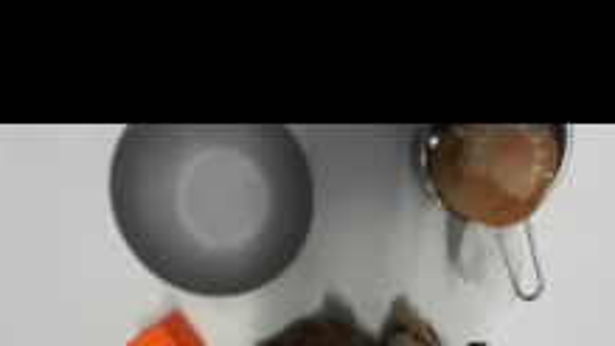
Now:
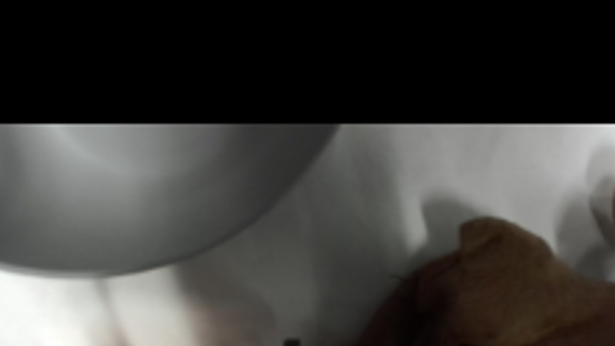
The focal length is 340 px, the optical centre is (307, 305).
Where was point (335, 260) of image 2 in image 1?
[278, 300]
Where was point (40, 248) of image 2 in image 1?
[175, 275]
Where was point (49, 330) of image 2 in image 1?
[151, 290]
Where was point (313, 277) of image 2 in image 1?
[266, 304]
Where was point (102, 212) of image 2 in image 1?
[193, 259]
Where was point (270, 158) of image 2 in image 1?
[261, 264]
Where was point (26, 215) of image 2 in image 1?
[169, 256]
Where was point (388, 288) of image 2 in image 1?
[296, 319]
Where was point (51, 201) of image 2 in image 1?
[177, 250]
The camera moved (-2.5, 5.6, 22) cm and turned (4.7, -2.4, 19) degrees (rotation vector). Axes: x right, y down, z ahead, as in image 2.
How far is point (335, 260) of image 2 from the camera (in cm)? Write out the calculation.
Match in image 1: (278, 300)
Lens distortion: small
With the camera's turn undone = (278, 300) rotated by (-4.7, 2.4, -19) degrees = (297, 335)
Disparity in y = 335 - 260 = 75 px
Pixels from centre = 335 - 305 = 30 px
Depth = (focal length * move down - pixels from centre * move ahead) / disparity = (340 * 5.6 - 30 * 22) / 75 = (1904 - 660) / 75 = 1244 / 75 = 16.6 cm
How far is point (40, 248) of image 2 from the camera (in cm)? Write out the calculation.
Match in image 1: (175, 275)
Lens distortion: small
With the camera's turn undone = (175, 275) rotated by (-4.7, 2.4, -19) degrees = (193, 344)
Disparity in x = 193 - 40 = 153 px
Pixels from centre = 193 - 307 = -114 px
Depth = (focal length * move right - pixels from centre * move ahead) / disparity = (340 * (-2.5) - (-114) * 22) / 153 = (-850 - (-2508)) / 153 = 1658 / 153 = 10.8 cm
